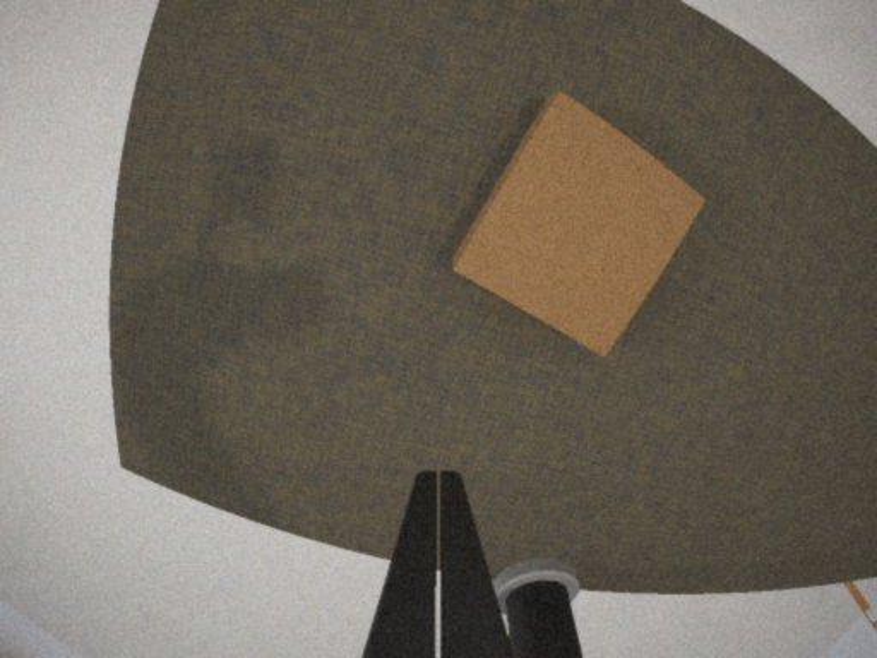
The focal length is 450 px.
> Quick sanity check: is the box at pixel (578,225) closer than 40 centimetres to the end effector tips? True or false?
True.
> For a straight-on approach to pixel (456,47), what lateral and vertical repositioning does the gripper need first? Roughly is fine. Don't use digits.
Right one centimetre, then up fifteen centimetres.
> Pixel (478,394) is on the left or the right of the end effector?
Right.
> To grab pixel (699,158), do I steer left or right?
Right.
